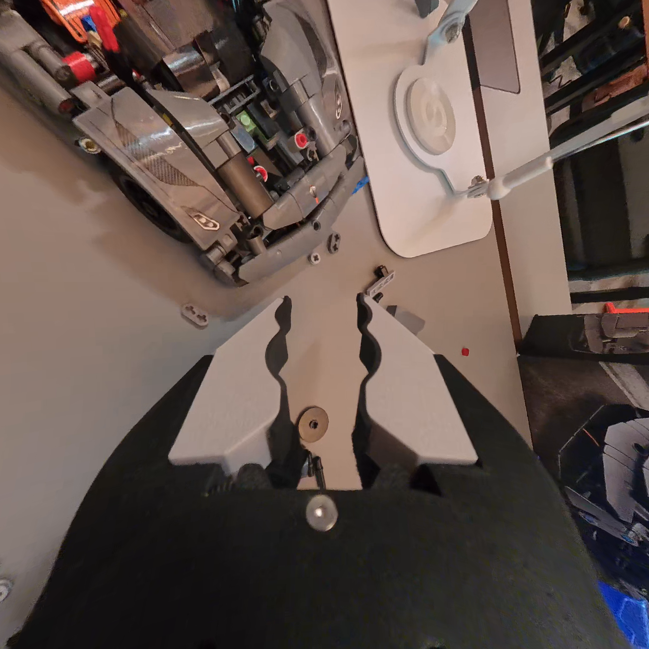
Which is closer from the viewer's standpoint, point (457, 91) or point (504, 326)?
point (457, 91)

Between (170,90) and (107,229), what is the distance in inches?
2.74

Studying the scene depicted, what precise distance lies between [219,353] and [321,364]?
0.359 feet

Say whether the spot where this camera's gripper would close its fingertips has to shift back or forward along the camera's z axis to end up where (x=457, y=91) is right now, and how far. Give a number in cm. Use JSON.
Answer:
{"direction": "forward", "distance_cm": 11.8}

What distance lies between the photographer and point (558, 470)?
331 millimetres

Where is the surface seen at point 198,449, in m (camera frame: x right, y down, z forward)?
(-0.029, 0.029, 0.064)

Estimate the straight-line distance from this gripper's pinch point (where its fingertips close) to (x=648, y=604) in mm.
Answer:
487

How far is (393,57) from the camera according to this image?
0.748 ft

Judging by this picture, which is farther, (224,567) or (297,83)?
(297,83)

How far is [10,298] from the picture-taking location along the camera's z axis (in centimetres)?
11.8

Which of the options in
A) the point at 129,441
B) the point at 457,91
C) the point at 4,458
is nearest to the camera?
the point at 129,441

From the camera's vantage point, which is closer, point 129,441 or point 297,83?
point 129,441

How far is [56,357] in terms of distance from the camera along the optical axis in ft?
0.409

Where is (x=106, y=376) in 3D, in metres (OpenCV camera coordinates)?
(-0.107, 0.025, 0.134)

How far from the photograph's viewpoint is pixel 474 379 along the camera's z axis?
288 millimetres

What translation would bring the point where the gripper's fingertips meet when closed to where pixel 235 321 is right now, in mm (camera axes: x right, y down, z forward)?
(-55, 13, 13)

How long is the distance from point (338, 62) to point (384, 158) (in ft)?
0.244

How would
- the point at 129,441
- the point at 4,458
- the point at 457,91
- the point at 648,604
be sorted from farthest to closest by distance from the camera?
the point at 648,604, the point at 457,91, the point at 4,458, the point at 129,441

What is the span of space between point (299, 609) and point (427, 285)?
24.8cm

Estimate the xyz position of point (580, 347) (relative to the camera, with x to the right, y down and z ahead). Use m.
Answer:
(0.271, 0.024, 0.288)

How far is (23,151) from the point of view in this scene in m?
0.120

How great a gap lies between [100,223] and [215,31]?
10.1 cm

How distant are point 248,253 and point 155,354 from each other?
0.239ft

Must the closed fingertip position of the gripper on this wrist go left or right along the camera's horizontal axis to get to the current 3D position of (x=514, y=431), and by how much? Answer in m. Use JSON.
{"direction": "right", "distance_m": 0.048}

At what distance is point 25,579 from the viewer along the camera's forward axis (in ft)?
0.388

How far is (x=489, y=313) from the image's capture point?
0.304 metres

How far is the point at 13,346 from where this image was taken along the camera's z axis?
118 millimetres
